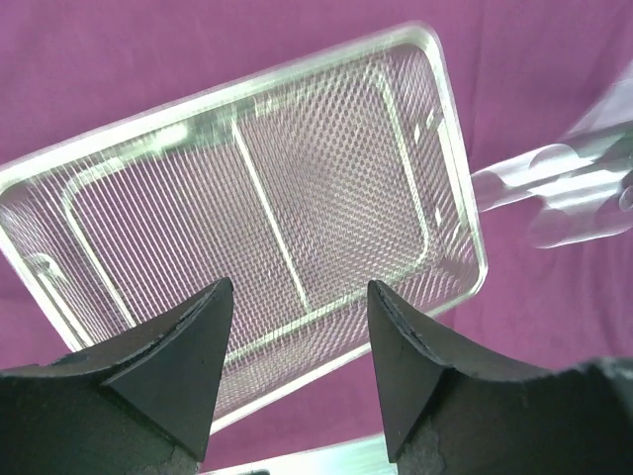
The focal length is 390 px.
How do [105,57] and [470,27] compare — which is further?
[470,27]

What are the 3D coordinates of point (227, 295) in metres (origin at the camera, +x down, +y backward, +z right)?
(0.019, -0.139, -0.031)

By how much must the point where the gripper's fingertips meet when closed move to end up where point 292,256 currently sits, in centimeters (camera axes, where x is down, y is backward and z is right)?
(-0.3, -23.2, -1.7)

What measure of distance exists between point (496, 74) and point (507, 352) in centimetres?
34.3

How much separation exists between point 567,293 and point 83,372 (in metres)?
0.591

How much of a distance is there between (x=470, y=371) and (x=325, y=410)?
41.6 centimetres

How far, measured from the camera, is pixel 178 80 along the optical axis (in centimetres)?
31.5

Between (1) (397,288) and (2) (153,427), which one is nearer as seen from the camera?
(2) (153,427)

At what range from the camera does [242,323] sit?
1.253 ft

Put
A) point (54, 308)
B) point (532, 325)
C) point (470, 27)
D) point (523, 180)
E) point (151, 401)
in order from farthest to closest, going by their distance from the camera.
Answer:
point (532, 325)
point (523, 180)
point (470, 27)
point (54, 308)
point (151, 401)

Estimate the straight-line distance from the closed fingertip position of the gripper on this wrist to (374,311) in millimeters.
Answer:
32

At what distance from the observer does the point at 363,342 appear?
35.9 cm

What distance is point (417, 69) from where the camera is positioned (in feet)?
1.100

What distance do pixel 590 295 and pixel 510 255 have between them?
0.541 feet

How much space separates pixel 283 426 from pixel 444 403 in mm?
409

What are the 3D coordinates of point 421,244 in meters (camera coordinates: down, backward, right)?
(0.003, -0.424, 0.117)

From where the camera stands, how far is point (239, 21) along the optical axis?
31.8cm

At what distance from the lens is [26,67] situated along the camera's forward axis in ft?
0.927

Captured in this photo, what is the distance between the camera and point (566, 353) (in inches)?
21.37

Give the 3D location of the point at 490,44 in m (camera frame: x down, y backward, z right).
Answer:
(-0.202, -0.392, 0.179)

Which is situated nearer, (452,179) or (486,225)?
(452,179)

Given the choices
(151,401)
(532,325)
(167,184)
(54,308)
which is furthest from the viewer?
(532,325)

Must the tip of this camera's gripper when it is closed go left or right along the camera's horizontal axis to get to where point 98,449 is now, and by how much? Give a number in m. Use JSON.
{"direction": "left", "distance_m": 0.030}

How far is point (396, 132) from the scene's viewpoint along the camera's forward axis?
1.259 feet

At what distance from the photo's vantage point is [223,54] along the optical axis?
320 mm

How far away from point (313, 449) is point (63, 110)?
1.378 ft

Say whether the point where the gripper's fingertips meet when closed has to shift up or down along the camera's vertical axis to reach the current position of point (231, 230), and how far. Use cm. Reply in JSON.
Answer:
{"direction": "up", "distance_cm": 2.8}
